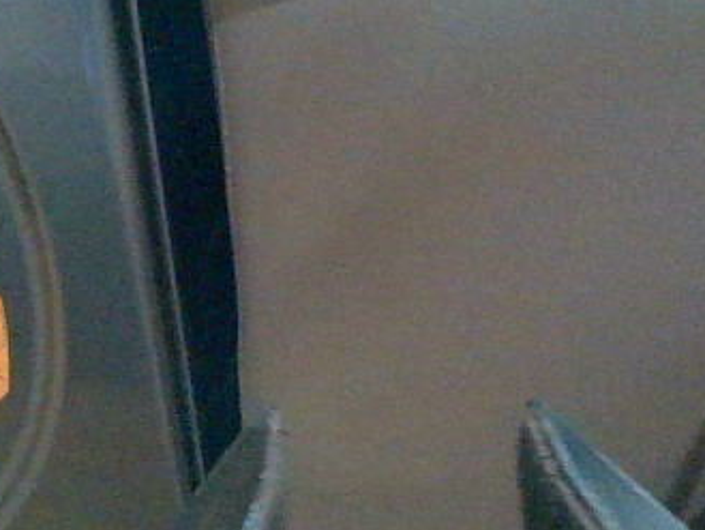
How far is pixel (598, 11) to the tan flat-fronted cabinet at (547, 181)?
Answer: Approximately 6.8 centimeters.
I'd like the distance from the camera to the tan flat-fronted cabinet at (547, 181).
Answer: Approximately 33.4 centimeters.
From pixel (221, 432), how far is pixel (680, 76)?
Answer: Approximately 27.1 centimeters.
